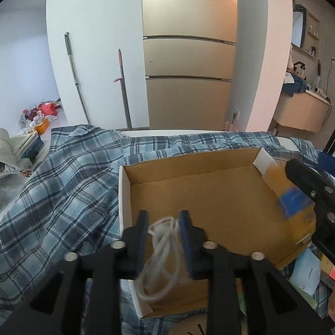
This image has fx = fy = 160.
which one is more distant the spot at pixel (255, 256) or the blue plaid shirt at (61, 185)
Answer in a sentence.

The blue plaid shirt at (61, 185) is more distant.

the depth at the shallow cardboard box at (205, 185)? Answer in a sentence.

I'd estimate 9.2 in.

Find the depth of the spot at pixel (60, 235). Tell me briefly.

Roughly 5.7 in.

